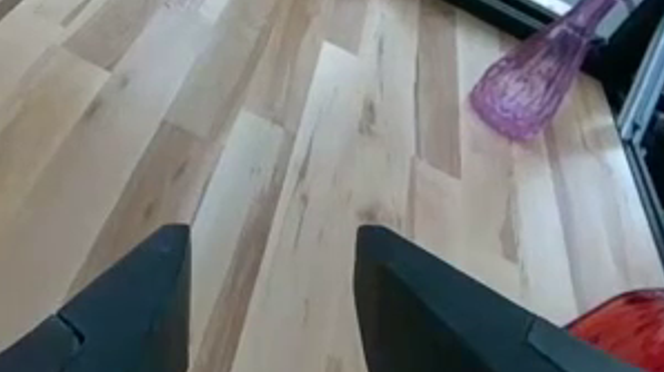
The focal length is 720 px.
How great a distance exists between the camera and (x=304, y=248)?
0.435 m

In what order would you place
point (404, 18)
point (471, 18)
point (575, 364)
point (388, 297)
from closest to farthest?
point (575, 364) < point (388, 297) < point (404, 18) < point (471, 18)

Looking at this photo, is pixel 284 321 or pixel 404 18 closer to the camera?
pixel 284 321

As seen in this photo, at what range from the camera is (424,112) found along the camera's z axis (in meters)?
0.616

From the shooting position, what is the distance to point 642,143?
2.537 feet

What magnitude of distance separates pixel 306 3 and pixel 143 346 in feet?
2.004

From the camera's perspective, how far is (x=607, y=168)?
70.1 cm

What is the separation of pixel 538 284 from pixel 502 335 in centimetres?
46.9

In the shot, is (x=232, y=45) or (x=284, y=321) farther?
(x=232, y=45)

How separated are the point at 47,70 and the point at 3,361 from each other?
0.405 m

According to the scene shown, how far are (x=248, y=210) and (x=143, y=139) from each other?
0.077m

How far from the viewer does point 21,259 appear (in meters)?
0.333

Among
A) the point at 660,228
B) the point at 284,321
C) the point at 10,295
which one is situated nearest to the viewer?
the point at 10,295

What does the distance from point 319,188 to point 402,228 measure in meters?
0.062

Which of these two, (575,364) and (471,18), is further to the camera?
(471,18)

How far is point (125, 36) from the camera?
490 mm

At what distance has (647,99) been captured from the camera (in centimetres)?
79.2

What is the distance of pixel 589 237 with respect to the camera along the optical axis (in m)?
0.601

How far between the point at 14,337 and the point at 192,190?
14.4 centimetres

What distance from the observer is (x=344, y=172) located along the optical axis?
0.505 m

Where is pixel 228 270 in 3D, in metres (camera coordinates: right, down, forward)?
(-0.058, 0.046, 0.395)

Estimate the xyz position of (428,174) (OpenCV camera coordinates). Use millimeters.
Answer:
(69, -9, 555)

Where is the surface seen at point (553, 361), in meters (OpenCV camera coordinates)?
(0.020, 0.016, 0.071)
